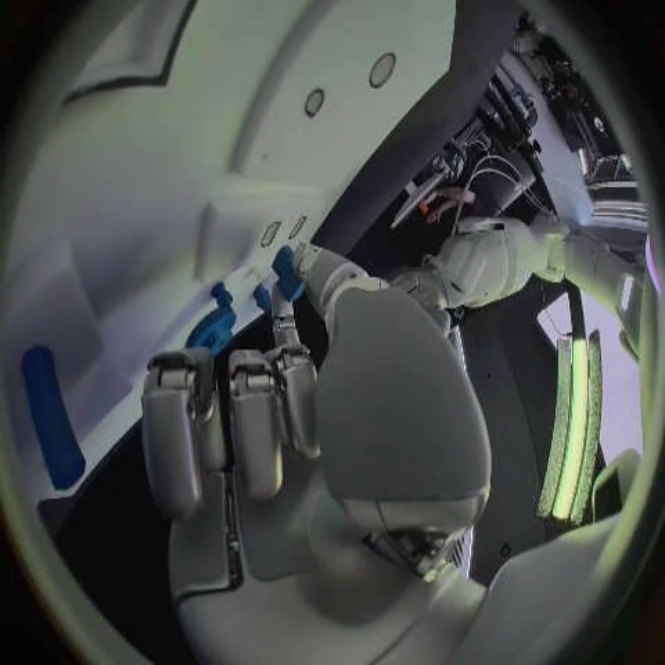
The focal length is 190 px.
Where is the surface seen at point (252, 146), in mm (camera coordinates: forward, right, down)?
(62, -33, -65)

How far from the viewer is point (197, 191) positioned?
64mm

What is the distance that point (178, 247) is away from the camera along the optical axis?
0.075m

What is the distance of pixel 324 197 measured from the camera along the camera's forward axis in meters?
0.166

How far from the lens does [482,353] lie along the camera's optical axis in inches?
75.98

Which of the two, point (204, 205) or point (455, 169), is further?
point (455, 169)

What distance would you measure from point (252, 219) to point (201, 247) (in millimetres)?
35

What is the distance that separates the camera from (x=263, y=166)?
7.8cm

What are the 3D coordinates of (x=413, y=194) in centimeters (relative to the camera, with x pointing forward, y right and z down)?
(122.0, 67.3, -86.3)

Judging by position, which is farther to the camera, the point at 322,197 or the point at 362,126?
the point at 322,197

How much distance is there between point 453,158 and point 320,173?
1399mm

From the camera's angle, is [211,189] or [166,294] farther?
[166,294]

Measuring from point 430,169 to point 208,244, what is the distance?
1.695 meters

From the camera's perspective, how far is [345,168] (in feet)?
0.479

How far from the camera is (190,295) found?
4.48 inches

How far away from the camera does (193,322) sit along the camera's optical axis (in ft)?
0.472

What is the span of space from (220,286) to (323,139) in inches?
4.63

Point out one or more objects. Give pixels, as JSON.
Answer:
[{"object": "long blue cylinder", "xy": [49, 416]}]
